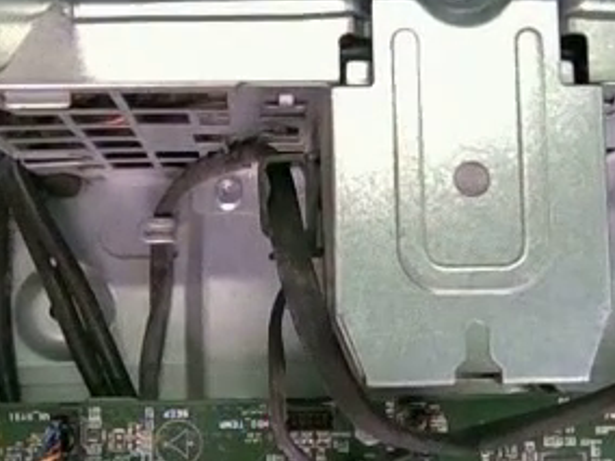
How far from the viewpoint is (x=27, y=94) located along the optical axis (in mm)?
153

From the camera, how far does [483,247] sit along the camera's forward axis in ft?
0.495

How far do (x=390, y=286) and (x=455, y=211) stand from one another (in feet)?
0.057

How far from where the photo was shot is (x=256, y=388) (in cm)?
24.0

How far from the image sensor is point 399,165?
152 mm

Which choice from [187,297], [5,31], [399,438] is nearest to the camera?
[5,31]

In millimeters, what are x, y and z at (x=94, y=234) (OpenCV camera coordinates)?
(-62, 1, 246)

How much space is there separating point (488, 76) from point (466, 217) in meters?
0.025

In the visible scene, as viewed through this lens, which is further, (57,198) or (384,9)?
(57,198)

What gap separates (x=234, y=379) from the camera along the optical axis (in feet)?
0.790

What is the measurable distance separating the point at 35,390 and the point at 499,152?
15.3 centimetres

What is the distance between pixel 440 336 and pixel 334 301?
19mm

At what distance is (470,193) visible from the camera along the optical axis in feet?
0.498

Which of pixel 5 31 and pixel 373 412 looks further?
pixel 373 412

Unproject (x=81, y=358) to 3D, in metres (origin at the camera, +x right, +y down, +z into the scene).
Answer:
(-0.062, 0.035, 0.233)

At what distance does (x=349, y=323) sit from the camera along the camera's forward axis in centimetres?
14.8

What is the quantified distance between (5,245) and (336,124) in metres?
0.129

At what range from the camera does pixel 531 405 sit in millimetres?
233

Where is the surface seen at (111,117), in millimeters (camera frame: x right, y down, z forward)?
(-40, -23, 176)

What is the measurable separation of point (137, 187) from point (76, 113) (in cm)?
7.6

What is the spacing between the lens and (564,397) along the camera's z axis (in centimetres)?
23.3

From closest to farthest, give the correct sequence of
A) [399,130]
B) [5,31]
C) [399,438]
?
1. [5,31]
2. [399,130]
3. [399,438]

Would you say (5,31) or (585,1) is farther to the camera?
(585,1)
